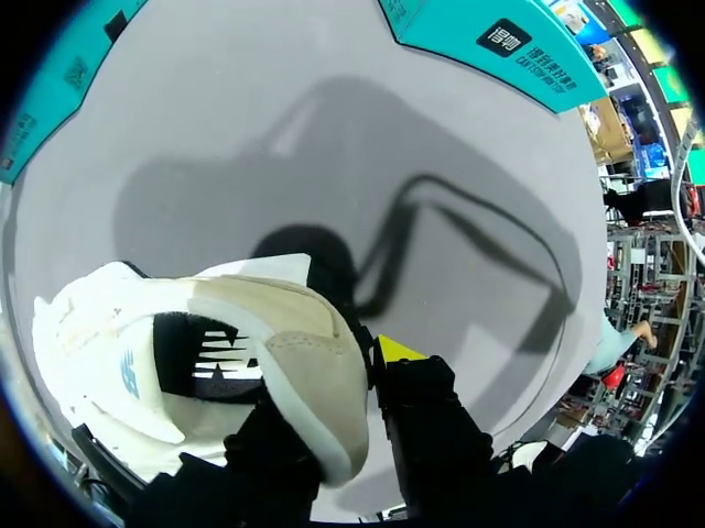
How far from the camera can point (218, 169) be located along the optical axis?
0.14 metres

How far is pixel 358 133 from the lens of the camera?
16.5 cm

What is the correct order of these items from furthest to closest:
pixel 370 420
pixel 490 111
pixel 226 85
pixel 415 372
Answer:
pixel 490 111
pixel 370 420
pixel 226 85
pixel 415 372

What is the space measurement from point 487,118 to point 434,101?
76mm

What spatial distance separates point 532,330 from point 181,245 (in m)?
0.38

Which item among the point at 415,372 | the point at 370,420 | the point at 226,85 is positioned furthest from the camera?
the point at 370,420

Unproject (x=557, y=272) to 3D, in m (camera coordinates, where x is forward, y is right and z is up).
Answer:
(0.244, 0.290, -0.028)

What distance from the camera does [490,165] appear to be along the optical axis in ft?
0.66

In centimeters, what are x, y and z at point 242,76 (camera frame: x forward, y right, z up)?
(13.7, -9.7, 14.9)

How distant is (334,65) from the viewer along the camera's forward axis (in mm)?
158

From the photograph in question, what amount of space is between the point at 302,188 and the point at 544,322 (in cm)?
34.1

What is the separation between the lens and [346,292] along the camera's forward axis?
0.540 ft

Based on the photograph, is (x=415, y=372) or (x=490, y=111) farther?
(x=490, y=111)

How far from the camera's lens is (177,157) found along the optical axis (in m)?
0.13

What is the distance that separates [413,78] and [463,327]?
24.5 centimetres

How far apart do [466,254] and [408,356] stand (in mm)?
131

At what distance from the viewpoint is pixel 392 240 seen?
0.567ft

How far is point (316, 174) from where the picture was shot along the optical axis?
157 mm

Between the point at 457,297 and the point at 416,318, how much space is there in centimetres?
4.4

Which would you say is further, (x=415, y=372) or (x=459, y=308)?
(x=459, y=308)

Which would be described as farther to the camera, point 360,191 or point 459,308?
point 459,308

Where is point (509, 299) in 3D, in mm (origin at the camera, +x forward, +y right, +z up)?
(210, 164, -51)

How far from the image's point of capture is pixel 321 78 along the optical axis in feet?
0.51
